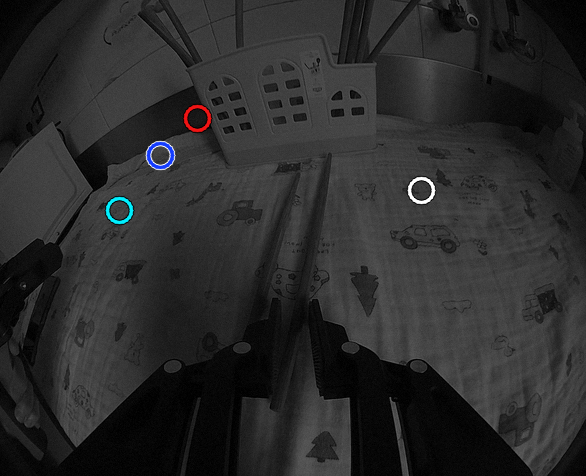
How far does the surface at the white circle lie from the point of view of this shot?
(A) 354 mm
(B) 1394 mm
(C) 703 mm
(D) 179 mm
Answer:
D
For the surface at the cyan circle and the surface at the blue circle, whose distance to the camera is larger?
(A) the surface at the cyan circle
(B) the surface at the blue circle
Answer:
B
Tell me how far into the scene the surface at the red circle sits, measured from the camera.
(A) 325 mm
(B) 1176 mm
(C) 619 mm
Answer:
A
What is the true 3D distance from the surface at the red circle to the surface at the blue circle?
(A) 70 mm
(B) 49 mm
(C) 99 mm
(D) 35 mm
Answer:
C
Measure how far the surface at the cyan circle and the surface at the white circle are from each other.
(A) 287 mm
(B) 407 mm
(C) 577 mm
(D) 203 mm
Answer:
B
